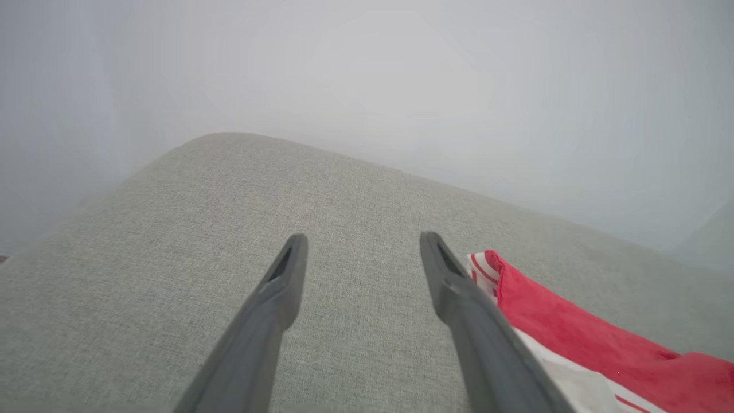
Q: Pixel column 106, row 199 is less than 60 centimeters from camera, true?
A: yes
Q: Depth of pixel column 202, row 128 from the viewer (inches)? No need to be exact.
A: 23
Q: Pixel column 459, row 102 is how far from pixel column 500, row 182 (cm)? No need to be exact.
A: 20
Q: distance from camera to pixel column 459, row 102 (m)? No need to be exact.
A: 0.51
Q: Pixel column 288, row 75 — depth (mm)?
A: 511
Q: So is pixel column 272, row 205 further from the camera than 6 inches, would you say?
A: yes
